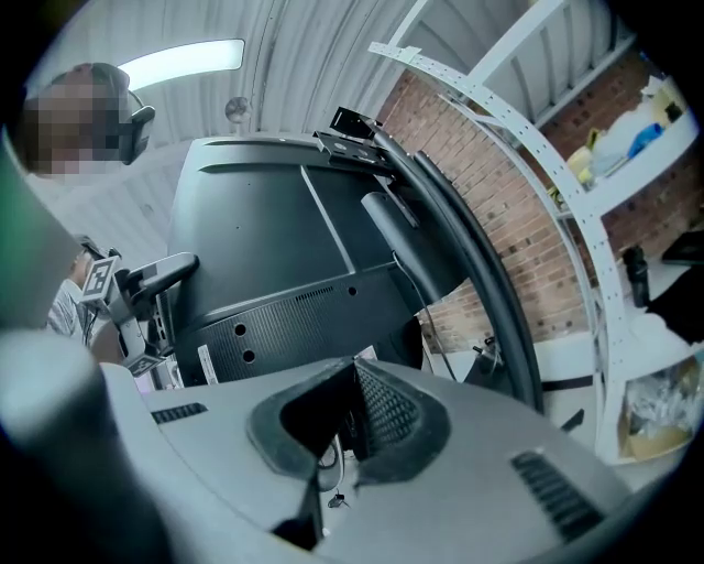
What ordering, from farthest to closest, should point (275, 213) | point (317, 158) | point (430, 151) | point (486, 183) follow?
point (430, 151) > point (486, 183) > point (317, 158) > point (275, 213)

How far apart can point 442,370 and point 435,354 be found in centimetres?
17.5

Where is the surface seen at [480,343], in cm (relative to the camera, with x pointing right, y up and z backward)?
(96.0, -48.2, -103.5)

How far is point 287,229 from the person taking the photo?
0.984 ft

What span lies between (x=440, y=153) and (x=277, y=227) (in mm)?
1231

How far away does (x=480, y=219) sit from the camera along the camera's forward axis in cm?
85.1

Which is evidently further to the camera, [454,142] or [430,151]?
[430,151]

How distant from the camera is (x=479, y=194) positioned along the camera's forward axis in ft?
2.65

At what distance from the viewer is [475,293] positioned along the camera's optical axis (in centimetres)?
100.2

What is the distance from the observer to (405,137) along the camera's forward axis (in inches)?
41.53

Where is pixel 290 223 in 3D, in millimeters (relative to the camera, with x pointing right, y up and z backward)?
(-125, 113, -308)

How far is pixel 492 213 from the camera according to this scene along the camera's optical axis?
30.64 inches

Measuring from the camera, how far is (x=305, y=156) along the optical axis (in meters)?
0.42

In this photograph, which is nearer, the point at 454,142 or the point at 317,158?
the point at 317,158

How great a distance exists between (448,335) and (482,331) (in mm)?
315

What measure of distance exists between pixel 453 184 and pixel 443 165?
0.15 metres

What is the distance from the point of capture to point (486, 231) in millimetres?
839

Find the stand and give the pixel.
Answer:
(496, 297)
